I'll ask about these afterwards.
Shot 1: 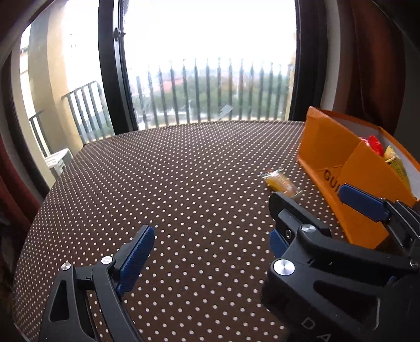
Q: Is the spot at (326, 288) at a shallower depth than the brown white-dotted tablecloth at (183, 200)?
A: yes
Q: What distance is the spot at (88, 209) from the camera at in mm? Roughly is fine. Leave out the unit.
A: 207
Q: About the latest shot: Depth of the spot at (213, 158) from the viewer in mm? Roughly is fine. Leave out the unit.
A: 296
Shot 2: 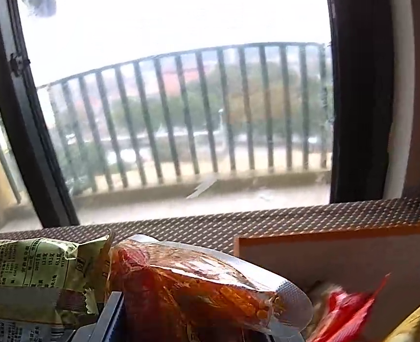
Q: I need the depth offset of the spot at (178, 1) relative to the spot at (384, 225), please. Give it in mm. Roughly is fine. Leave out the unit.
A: 115
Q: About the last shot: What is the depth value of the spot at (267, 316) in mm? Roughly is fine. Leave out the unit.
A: 80
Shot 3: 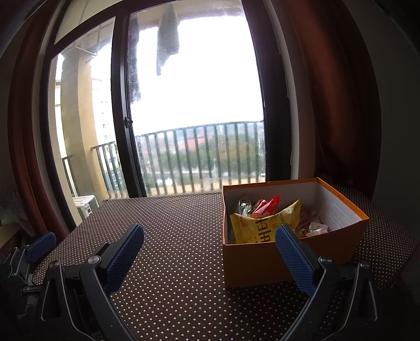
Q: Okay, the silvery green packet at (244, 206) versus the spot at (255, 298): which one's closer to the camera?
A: spot at (255, 298)
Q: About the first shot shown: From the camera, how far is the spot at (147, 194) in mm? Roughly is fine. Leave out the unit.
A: 231
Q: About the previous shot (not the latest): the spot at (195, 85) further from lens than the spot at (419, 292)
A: yes
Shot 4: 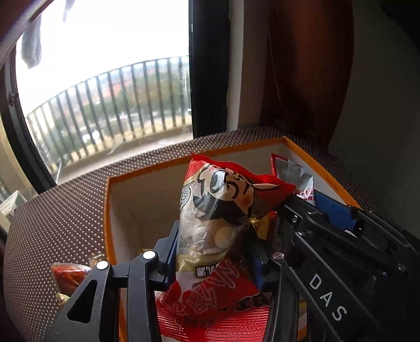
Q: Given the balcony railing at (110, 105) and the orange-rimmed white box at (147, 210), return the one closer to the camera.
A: orange-rimmed white box
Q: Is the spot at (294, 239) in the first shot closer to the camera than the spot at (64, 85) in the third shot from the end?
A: yes
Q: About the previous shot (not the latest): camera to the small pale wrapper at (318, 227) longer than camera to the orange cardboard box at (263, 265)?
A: yes
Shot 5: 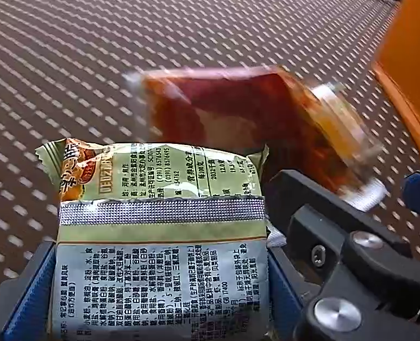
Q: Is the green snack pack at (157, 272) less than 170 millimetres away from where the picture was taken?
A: yes
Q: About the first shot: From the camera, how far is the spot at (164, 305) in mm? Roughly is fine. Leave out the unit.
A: 117
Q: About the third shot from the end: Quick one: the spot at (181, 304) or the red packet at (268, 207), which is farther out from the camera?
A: red packet at (268, 207)
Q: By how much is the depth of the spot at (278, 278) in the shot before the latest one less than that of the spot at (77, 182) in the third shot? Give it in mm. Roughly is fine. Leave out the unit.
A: 1950
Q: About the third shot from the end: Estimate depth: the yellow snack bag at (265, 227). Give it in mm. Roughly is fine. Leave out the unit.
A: 266
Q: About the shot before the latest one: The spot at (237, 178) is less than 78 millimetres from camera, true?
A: no
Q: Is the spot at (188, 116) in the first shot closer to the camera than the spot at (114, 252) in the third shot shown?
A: no
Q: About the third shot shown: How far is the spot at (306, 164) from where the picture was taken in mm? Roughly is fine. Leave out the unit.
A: 648
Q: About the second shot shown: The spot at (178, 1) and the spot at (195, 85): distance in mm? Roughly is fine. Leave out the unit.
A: 194
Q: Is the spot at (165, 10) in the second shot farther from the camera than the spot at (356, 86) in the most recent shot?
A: yes
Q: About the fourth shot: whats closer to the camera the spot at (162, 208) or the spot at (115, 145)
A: spot at (162, 208)
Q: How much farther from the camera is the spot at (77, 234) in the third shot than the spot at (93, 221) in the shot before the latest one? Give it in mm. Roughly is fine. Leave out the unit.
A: 179
